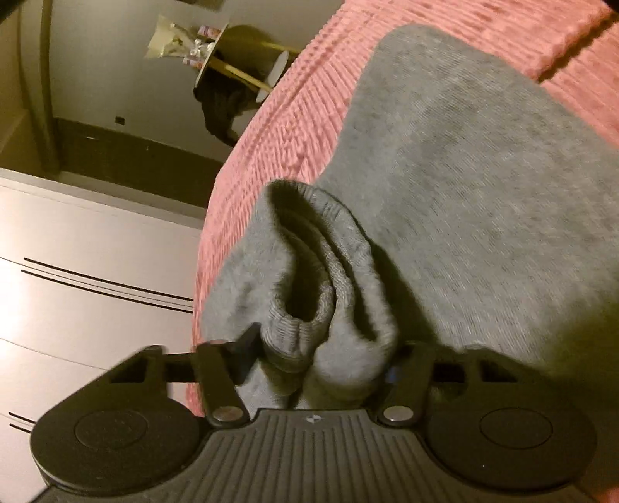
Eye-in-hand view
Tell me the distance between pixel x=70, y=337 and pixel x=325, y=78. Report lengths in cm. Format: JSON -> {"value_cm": 143.6}
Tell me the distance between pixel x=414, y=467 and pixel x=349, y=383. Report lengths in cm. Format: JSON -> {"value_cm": 6.3}
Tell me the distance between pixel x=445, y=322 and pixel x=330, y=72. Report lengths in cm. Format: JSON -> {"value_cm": 32.4}
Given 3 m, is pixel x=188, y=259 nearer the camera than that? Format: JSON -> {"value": true}
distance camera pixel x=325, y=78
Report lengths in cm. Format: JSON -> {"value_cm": 31.1}
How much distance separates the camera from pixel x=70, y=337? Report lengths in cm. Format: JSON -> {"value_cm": 95.4}
